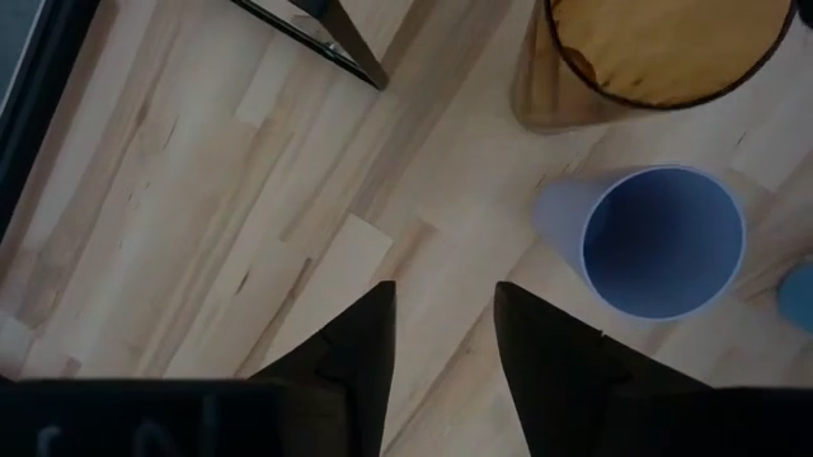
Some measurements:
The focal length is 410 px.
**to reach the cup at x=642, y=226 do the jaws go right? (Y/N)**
Y

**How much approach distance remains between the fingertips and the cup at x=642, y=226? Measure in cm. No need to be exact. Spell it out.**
sixteen centimetres

